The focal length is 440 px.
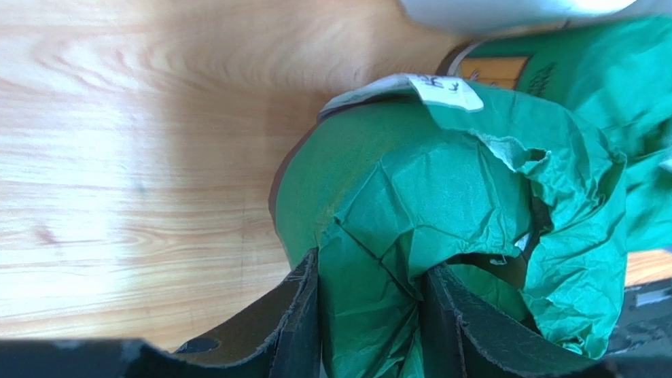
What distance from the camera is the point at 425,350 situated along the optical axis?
0.401 ft

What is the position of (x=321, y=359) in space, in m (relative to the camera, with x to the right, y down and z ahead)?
(-0.004, 0.048, 0.123)

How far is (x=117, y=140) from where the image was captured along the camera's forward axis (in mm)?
216

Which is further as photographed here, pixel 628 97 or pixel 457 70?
pixel 457 70

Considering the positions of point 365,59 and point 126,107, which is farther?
point 365,59

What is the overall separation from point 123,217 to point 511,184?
184 millimetres

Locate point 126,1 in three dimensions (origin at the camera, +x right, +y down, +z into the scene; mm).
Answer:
(-91, -82, 205)

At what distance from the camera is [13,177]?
0.206 metres

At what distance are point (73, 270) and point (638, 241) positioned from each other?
0.877 feet

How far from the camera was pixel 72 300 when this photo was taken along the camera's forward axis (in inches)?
8.85

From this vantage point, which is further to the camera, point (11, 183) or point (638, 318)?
point (638, 318)

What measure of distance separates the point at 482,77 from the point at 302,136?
10.0 cm

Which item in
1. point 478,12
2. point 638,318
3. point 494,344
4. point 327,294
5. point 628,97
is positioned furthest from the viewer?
point 638,318

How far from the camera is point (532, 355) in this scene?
63mm

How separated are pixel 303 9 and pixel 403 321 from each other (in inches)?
6.80

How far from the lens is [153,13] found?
20.9cm

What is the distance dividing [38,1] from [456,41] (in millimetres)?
207

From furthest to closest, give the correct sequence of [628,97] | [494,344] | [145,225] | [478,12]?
1. [145,225]
2. [478,12]
3. [628,97]
4. [494,344]

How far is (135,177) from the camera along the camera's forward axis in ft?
0.729

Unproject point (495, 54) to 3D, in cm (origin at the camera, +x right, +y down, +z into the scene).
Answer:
(8.1, -6.8, 21.8)

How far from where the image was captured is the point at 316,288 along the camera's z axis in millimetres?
111

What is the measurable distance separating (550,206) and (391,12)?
165 millimetres

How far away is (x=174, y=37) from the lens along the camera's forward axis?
0.214 meters
